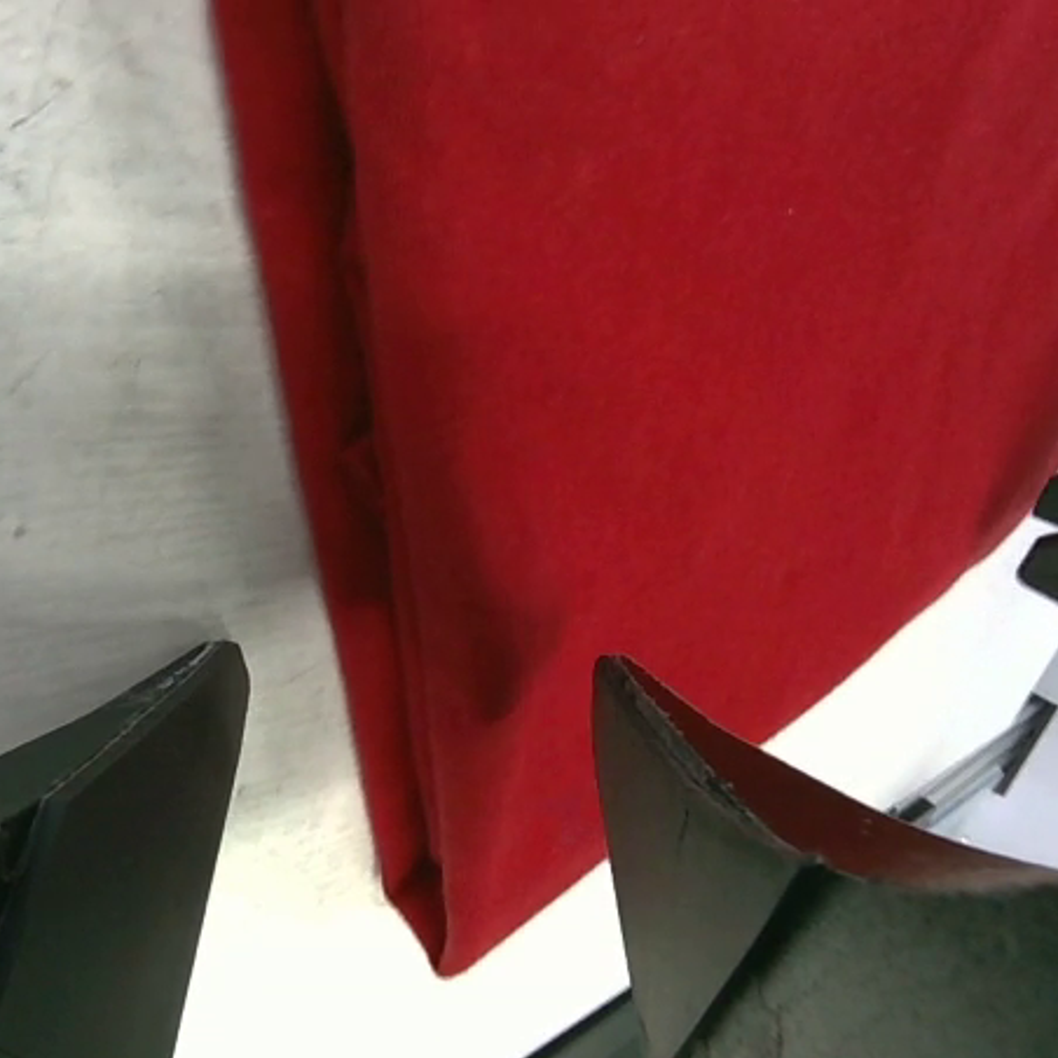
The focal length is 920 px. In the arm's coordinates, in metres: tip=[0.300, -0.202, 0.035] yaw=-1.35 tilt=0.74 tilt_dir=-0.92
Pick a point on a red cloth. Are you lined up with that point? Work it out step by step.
Red cloth: pixel (701, 314)
Spot straight below the gripper: (350, 617)
Offset right in the picture ≈ 0.076 m
Offset up in the picture ≈ 0.040 m
Picture right, in the arm's axes = (cos(yaw), sin(yaw)) = (cos(-1.35), sin(-1.35)) = (0.219, -0.976)
Picture up, in the arm's axes = (-sin(yaw), cos(yaw)) = (0.976, 0.219)
Move = offset right × picture right + offset up × picture up = 0.076 × (0.219, -0.976) + 0.040 × (0.976, 0.219) = (0.056, -0.065) m
Target = tip + move = (0.300, -0.202) + (0.056, -0.065) = (0.356, -0.267) m
Length of the move = √(0.056² + (-0.065)²) = 0.086 m
Lined up (within 0.02 m)? 0.086 ≥ 0.02, so no
